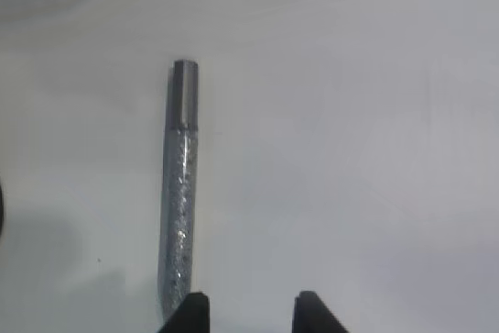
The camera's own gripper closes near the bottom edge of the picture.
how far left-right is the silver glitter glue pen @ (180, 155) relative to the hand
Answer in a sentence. Measured left/right from the fingertips, the silver glitter glue pen @ (180, 155) sits 1.3 inches to the left.
